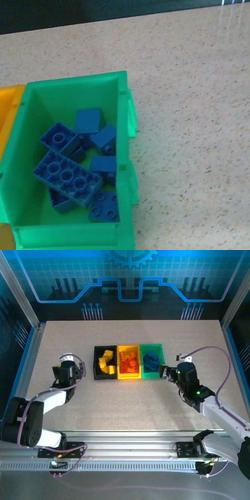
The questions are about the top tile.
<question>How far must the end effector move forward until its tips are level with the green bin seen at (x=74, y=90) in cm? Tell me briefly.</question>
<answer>The green bin seen at (x=74, y=90): 21.9 cm.</answer>
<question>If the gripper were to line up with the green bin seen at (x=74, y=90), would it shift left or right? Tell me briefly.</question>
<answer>Left, no doubt.</answer>
